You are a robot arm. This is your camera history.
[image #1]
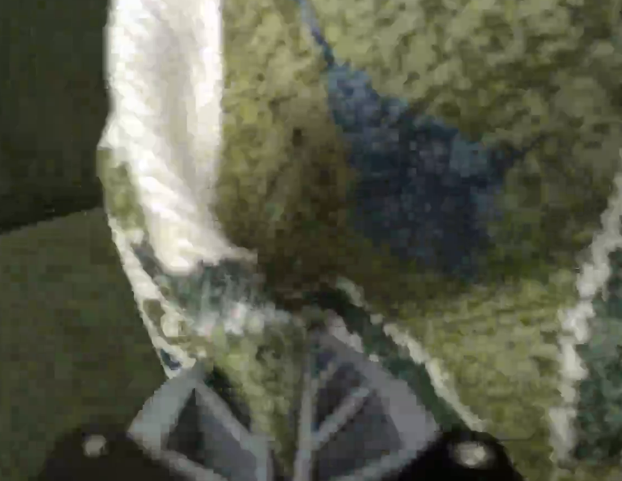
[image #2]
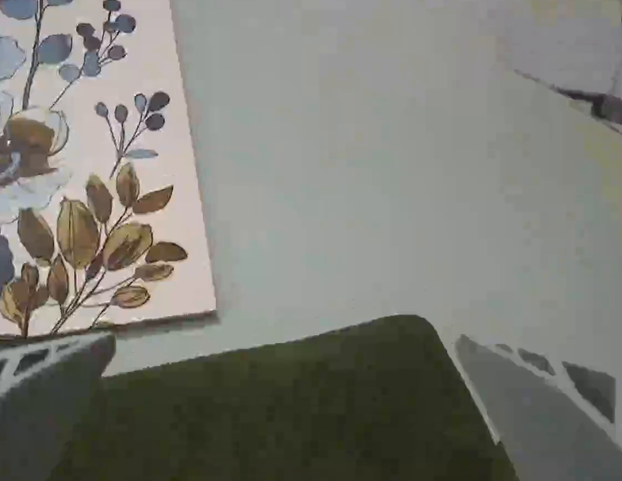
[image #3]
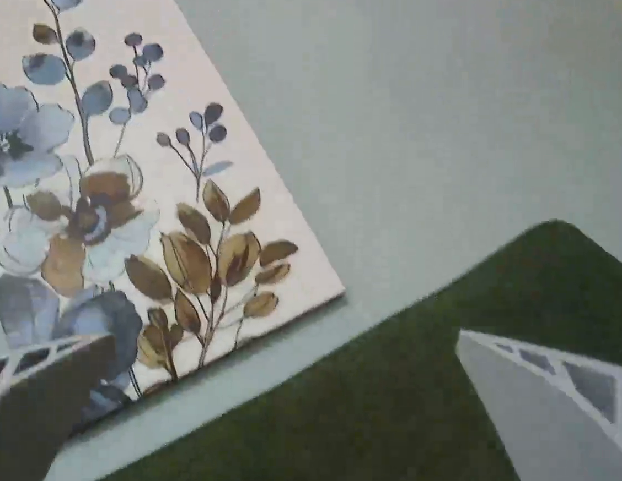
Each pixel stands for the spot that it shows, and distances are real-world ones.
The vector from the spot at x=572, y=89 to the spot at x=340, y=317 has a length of 0.894 m.
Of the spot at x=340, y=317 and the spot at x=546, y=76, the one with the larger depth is the spot at x=546, y=76.
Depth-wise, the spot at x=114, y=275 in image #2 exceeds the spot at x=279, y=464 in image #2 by 0.361 m.
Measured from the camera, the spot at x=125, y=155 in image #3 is 1.078 m away.
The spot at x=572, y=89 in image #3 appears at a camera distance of 1.374 m.
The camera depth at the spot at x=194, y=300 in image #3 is 1.003 m.
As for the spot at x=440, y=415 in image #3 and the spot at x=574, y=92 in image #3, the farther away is the spot at x=574, y=92 in image #3.
